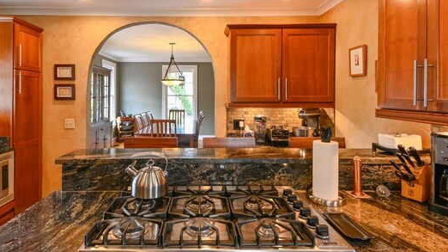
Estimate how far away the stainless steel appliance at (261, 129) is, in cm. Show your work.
Edge pixels: (260, 114), (260, 144)
Real size ≈ 37.1 cm
Size in pixels = 144 - 114 = 30 px
Focal length ≈ 270 px
Depth = focal length · real size / size in pixels = 270 · 37.1 / 30 = 333.9 cm
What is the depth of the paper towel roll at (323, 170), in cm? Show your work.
Edge pixels: (326, 142), (325, 200)
Real size ≈ 28.8 cm
Size in pixels = √((326 - 325)² + (200 - 142)²) = 58 px
Depth = focal length · real size / size in pixels = 270 · 28.8 / 58 = 134.1 cm
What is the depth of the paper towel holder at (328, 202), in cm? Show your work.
Edge pixels: (306, 194), (345, 203)
Real size ≈ 19.9 cm
Size in pixels = √((345 - 306)² + (203 - 194)²) = 40 px
Depth = focal length · real size / size in pixels = 270 · 19.9 / 40 = 134.3 cm
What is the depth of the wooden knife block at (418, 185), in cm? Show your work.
Edge pixels: (425, 164), (425, 202)
Real size ≈ 19.2 cm
Size in pixels = 202 - 164 = 38 px
Depth = focal length · real size / size in pixels = 270 · 19.2 / 38 = 136.4 cm
